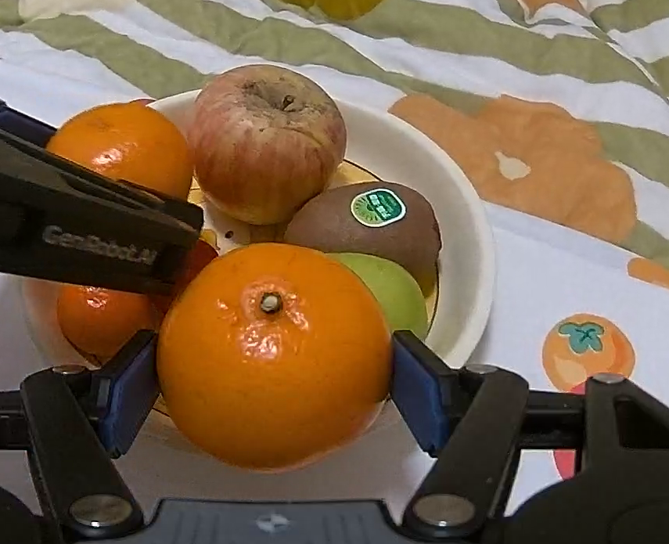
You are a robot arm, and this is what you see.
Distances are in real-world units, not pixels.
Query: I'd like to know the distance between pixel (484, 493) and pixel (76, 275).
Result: 3.9 inches.
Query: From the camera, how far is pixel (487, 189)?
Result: 21.9 inches.
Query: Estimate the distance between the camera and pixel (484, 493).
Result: 2.6 inches.
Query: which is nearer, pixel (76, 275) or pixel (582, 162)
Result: Pixel (76, 275).
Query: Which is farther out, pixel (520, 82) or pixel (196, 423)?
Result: Pixel (520, 82).
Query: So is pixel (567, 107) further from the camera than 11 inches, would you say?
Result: Yes.
